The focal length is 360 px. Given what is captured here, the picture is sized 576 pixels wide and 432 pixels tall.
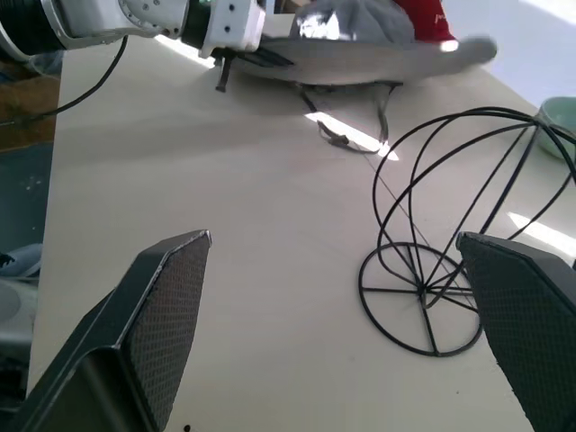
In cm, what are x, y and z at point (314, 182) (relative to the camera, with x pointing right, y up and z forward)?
(3.7, 4.0, 42.6)

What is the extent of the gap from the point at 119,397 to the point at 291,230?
31.5cm

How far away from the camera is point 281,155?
45.3 cm

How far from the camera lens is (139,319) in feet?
0.201

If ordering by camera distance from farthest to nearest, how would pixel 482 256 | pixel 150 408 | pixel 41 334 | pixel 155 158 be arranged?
pixel 155 158 > pixel 41 334 > pixel 482 256 > pixel 150 408

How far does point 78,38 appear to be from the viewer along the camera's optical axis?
0.307 m

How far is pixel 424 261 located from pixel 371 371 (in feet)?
0.442

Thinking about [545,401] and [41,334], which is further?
[41,334]

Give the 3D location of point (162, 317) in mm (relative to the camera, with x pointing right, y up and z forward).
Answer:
(-24, -20, 69)

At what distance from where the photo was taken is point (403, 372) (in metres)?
0.288

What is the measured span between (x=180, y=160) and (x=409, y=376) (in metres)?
0.326

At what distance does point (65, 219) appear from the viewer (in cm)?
35.0

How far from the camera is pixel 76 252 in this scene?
0.328 m

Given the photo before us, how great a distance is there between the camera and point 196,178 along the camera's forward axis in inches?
15.91

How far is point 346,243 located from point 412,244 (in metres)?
0.072

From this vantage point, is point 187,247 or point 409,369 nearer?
point 187,247

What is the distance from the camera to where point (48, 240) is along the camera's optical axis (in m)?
0.334

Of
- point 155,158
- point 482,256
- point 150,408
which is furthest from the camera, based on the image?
point 155,158

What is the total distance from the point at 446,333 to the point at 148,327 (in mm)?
316

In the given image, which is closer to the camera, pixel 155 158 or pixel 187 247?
pixel 187 247

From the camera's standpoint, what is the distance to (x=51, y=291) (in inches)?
11.95

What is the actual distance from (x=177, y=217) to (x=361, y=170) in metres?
0.232

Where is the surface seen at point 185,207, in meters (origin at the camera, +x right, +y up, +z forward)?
(-0.102, 0.009, 0.373)
